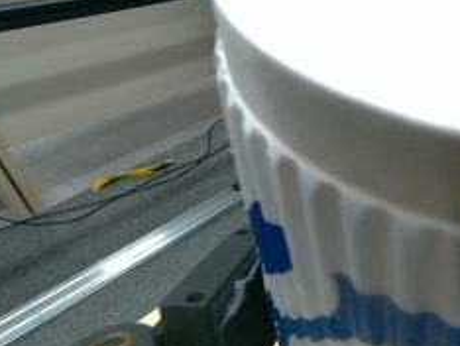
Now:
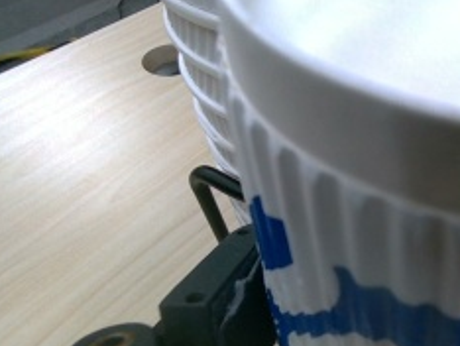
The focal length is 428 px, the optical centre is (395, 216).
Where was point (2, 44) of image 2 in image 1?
[116, 163]
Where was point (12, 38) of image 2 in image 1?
[124, 158]
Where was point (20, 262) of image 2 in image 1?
out of view
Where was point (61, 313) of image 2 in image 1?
out of view
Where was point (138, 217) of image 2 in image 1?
out of view
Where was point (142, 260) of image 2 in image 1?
out of view
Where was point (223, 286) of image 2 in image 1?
on the gripper
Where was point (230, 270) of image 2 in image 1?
on the gripper
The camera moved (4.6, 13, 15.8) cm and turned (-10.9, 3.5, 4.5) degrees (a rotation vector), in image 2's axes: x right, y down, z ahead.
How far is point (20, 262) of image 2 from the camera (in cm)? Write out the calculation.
Match in image 1: out of view, so can't triangulate
Estimated depth ~ 26.0 cm
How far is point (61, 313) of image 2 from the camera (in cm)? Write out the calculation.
Match in image 1: out of view, so can't triangulate
Estimated depth ~ 24.5 cm
